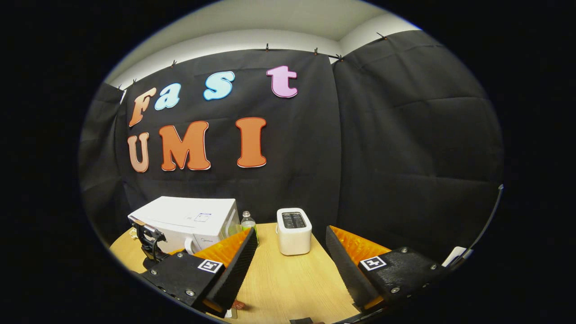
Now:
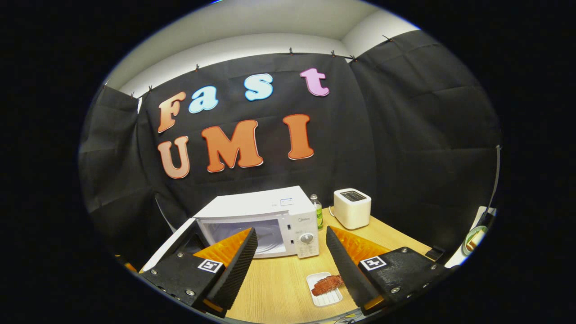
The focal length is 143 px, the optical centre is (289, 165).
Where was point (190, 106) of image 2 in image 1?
[156, 103]
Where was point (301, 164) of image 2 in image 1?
[251, 173]
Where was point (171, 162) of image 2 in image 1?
[135, 156]
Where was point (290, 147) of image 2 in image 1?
[240, 153]
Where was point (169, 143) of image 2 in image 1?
[135, 137]
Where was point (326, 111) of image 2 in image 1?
[288, 116]
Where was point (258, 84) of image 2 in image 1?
[219, 83]
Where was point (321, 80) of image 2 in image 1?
[290, 79]
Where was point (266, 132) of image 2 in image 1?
[216, 135]
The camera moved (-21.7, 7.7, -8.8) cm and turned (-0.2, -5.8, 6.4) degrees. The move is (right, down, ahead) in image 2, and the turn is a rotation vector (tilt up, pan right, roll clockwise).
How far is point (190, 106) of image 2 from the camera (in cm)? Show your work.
Match in image 1: (156, 103)
Lens distortion: too large to triangulate
Depth by eye ≈ 76.1 cm
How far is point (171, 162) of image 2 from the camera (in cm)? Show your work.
Match in image 1: (135, 156)
Lens distortion: too large to triangulate
Depth by eye ≈ 78.6 cm
